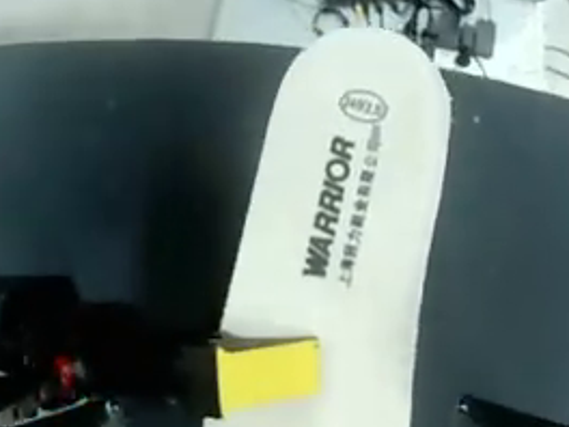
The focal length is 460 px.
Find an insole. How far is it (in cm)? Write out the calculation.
Pixel: (326, 298)
Edge pixels: (229, 294), (416, 325)
Size in the image = sqrt((416 - 229)**2 + (325 - 294)**2) = 190 px
Real size ~ 7.0 cm
Depth = focal length * real size / size in the image = 460 * 7.0 / 190 = 16.9 cm
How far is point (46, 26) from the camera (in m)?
1.18
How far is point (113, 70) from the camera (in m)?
0.36
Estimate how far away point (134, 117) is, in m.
0.36
